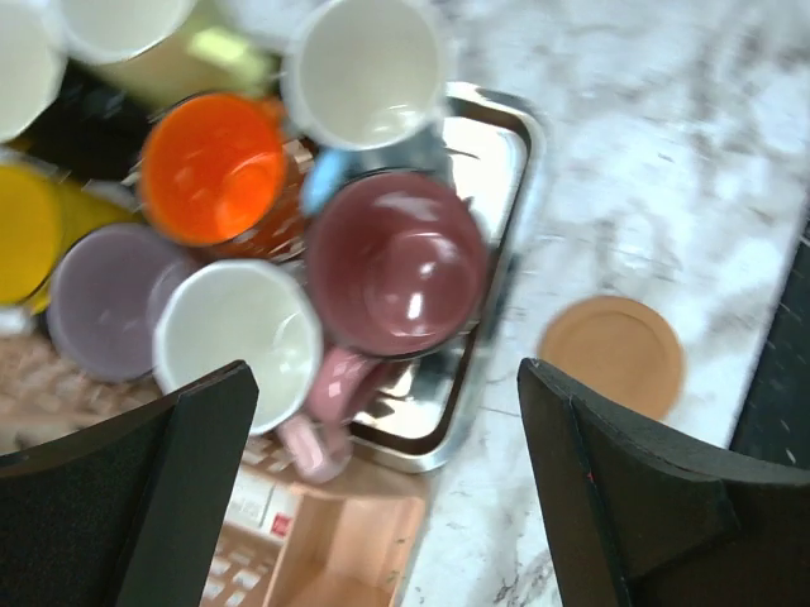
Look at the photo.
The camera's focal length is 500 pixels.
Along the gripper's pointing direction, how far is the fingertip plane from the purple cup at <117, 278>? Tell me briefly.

About 13.7 cm, forward only.

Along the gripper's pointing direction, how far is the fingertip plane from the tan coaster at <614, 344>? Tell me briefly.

About 10.3 cm, forward only.

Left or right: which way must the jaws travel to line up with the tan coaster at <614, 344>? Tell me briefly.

From what I can see, right.

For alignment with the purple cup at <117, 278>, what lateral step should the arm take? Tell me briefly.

Roughly 17.9 cm left.

